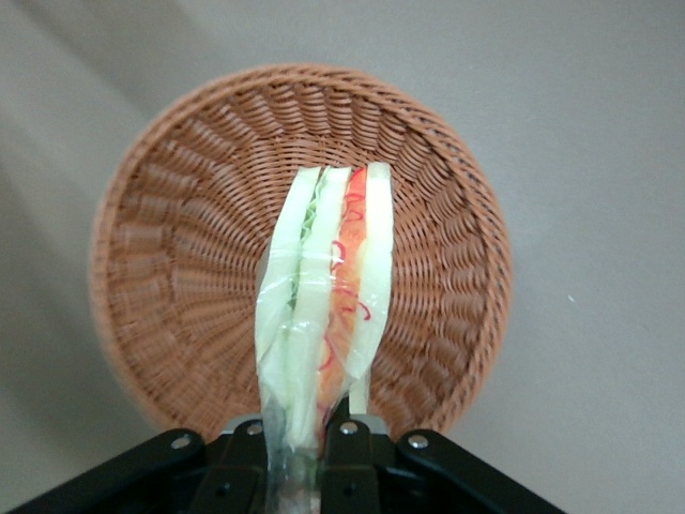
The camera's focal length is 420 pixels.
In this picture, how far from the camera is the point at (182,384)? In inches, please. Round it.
13 inches
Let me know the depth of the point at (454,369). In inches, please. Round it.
11 inches
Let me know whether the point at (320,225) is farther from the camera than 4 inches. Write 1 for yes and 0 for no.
1
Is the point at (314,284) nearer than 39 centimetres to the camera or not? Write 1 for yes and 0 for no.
1
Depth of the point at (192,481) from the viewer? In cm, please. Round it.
10 centimetres
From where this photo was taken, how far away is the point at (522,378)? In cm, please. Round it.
33 centimetres
